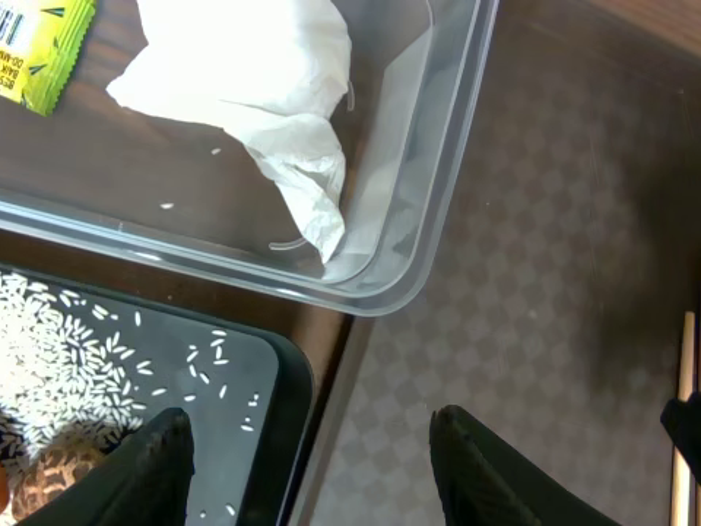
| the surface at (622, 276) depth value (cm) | 28 |
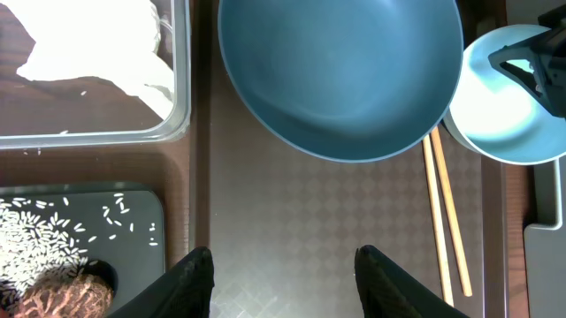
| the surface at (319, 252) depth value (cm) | 26 |
